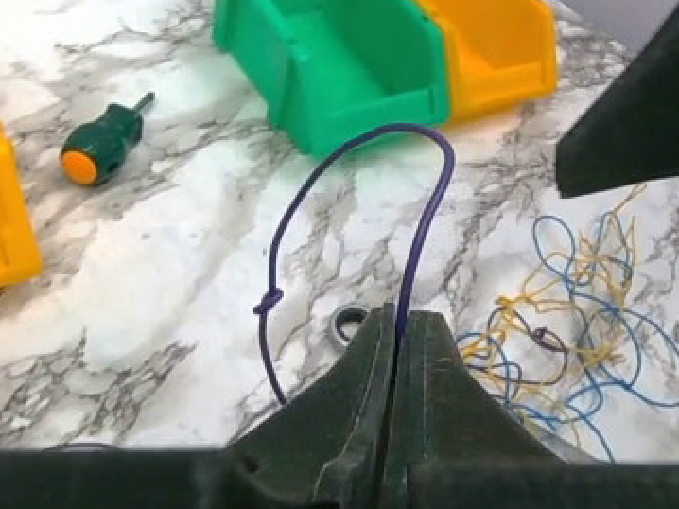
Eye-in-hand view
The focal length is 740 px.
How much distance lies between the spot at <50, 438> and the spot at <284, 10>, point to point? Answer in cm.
38.6 centimetres
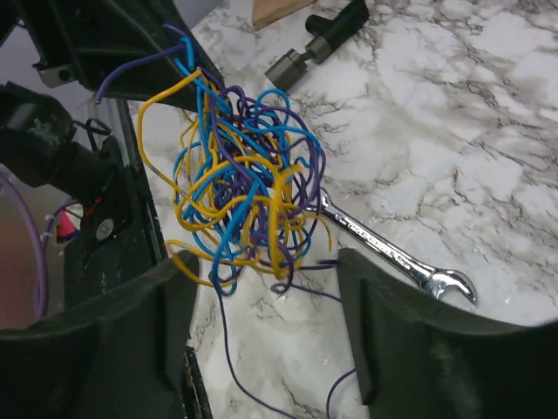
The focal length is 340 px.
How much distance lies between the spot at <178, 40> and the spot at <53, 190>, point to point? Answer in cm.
49.3 centimetres
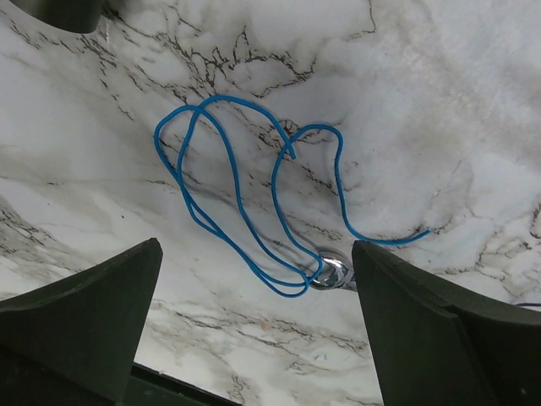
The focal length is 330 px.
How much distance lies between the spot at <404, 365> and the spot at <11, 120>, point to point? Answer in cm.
17.8 centimetres
